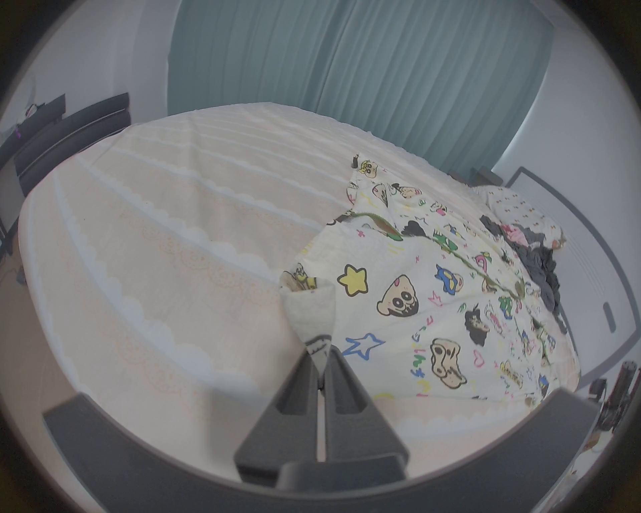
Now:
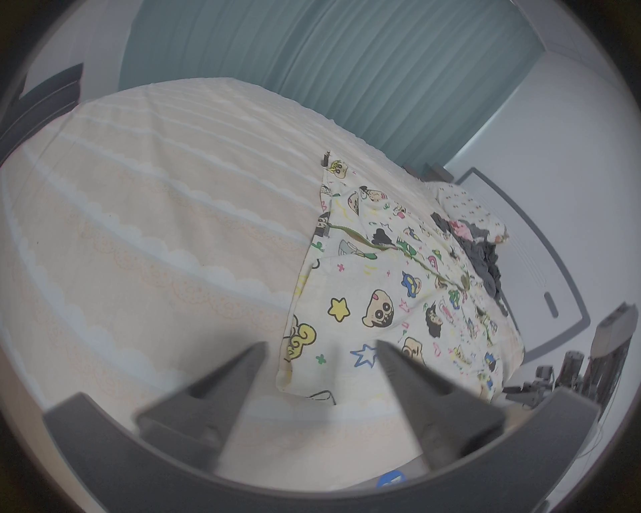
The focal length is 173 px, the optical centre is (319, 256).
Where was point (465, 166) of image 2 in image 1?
[513, 166]
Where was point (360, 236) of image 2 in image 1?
[387, 223]
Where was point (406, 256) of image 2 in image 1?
[443, 249]
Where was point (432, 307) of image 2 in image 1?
[474, 311]
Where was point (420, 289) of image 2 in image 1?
[462, 287]
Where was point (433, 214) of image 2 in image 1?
[481, 217]
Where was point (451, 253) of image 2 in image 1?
[502, 257]
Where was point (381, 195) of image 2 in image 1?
[415, 192]
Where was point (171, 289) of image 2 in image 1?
[179, 255]
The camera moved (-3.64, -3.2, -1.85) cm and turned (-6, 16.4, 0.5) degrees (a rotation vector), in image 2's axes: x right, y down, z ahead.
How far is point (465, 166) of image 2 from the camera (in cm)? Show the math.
Same point in image 1: (513, 166)
Lens distortion: too large to triangulate
Depth ≈ 121.0 cm
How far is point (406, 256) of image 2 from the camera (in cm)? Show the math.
Same point in image 1: (443, 249)
Lens distortion: too large to triangulate
Depth ≈ 27.0 cm
